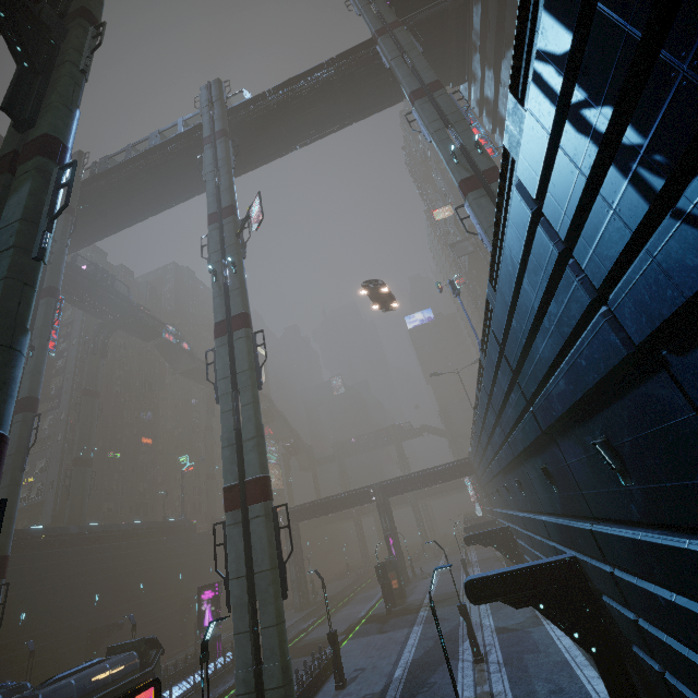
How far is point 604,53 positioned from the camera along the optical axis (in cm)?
344

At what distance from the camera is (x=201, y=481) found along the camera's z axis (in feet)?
223

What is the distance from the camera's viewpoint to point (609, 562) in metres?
8.48

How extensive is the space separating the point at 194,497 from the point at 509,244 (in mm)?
71820

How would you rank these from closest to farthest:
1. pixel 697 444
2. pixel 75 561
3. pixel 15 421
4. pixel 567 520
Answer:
pixel 697 444 < pixel 567 520 < pixel 15 421 < pixel 75 561

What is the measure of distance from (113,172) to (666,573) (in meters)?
44.3

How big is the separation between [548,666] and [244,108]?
42980 mm

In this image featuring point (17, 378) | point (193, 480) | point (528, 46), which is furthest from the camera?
point (193, 480)

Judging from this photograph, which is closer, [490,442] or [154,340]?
[490,442]

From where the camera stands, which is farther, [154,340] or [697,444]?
[154,340]

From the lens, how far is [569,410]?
24.6 ft

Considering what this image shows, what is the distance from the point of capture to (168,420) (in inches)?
2987

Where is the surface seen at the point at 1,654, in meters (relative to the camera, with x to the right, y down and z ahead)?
(-26.45, 23.30, 26.58)

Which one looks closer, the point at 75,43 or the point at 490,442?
the point at 75,43

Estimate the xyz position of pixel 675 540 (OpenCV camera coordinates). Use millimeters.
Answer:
(4936, 2892, 5273)

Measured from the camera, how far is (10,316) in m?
7.52

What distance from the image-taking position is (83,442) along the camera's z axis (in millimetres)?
42719

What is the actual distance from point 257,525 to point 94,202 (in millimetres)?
36379

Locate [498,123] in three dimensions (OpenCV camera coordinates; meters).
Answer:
(13.68, -20.54, 31.83)

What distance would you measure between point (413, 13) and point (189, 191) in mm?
25479

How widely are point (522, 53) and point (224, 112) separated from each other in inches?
1211

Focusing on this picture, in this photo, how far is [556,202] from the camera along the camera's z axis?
5.16 meters

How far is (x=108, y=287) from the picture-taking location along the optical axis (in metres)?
46.1
